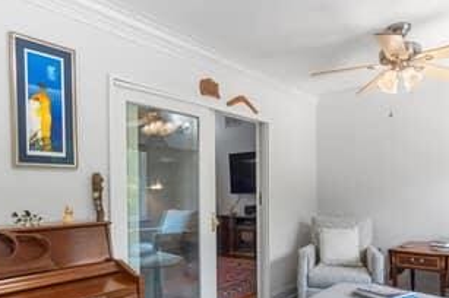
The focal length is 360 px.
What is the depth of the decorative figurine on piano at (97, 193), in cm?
226.6
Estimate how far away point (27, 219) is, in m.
1.856
